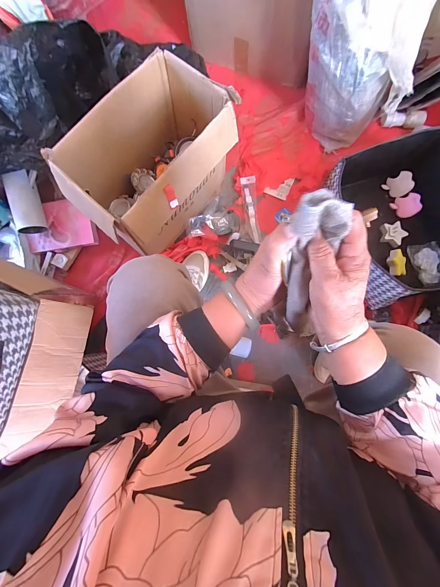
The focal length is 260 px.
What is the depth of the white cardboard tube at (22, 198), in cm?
71.6
